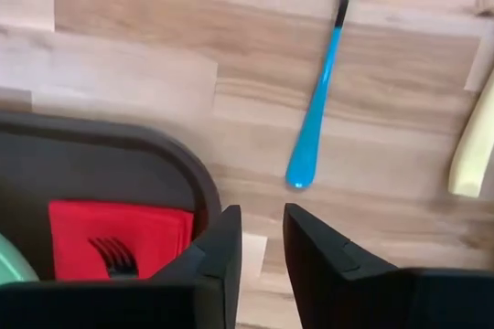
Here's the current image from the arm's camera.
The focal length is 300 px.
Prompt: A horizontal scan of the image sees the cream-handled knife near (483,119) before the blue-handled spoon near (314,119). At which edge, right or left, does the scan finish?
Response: left

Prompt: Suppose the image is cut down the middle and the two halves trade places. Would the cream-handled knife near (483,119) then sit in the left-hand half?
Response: yes

